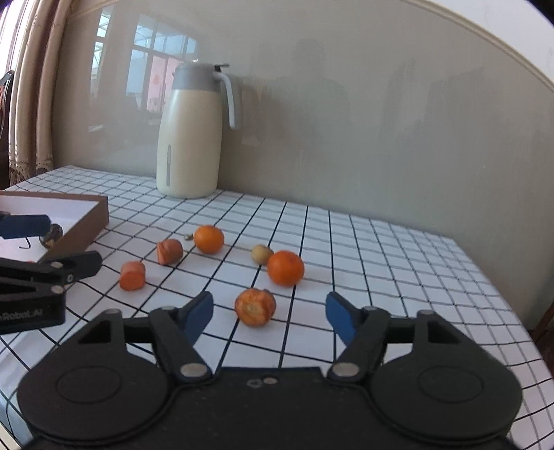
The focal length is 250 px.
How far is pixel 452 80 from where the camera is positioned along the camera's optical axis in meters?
0.393

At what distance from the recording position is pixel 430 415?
0.036 metres

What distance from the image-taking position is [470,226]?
0.513 meters

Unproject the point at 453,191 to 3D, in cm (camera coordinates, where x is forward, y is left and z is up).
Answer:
(49.4, -43.1, 10.3)

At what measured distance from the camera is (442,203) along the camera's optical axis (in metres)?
0.511

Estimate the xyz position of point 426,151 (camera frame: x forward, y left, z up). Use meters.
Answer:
(0.475, -0.345, 0.186)

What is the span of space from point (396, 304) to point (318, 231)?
0.200 metres

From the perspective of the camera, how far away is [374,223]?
53.6 centimetres

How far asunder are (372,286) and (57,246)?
1.276 feet

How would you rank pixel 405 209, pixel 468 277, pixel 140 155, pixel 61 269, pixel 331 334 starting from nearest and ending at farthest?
pixel 61 269 < pixel 331 334 < pixel 468 277 < pixel 405 209 < pixel 140 155

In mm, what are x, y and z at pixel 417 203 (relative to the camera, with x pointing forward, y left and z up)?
(526, -337, 74)

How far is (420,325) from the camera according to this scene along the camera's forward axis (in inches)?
2.94

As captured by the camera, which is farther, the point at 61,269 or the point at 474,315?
the point at 474,315

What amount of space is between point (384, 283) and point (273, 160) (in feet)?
1.159

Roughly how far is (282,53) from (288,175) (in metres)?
0.279

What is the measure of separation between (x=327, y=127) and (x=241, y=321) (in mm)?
435

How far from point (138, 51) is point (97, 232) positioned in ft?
1.687

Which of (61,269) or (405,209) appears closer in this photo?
(61,269)

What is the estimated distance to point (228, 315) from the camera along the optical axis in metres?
0.241

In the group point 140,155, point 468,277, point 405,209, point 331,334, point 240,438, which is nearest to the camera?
point 240,438

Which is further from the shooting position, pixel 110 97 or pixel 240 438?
pixel 110 97

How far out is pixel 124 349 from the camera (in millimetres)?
59

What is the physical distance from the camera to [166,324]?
0.078 m
